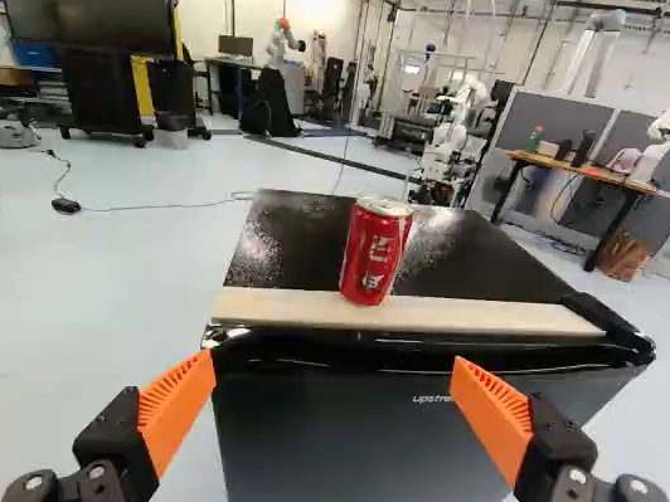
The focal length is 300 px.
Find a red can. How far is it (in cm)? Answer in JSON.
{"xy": [380, 223], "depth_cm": 27.6}
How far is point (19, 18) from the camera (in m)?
2.669
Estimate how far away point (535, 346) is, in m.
0.329
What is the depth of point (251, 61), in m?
5.691
